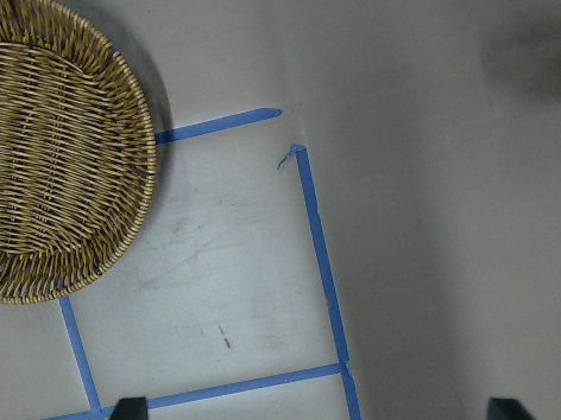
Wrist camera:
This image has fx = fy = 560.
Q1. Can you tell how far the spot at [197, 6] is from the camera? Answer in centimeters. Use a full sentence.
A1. Seen from the camera, the spot at [197, 6] lies at a depth of 44.9cm.

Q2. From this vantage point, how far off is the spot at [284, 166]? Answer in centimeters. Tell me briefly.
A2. Measured from the camera, the spot at [284, 166] is 46.9cm away.

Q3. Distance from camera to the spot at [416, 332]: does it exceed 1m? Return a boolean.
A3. False

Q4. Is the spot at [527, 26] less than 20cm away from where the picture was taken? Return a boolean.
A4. False

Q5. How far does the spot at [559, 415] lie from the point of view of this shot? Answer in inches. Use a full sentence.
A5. The spot at [559, 415] has a depth from the camera of 19.8in.

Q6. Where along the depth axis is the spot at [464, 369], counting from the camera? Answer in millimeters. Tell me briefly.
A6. From the lens, the spot at [464, 369] is about 496mm away.

